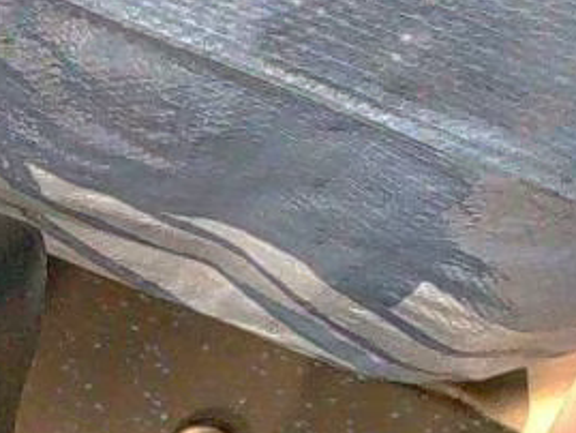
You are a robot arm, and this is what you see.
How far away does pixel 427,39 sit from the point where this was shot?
14.8 centimetres, roughly.

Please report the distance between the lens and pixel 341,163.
Maybe 19.7 centimetres.

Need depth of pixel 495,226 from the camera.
Pixel 495,226 sits about 19.8 centimetres away.

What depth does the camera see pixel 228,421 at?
Roughly 64.3 centimetres from the viewpoint.

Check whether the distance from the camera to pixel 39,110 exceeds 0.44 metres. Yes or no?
no

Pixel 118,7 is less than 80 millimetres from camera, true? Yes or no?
no

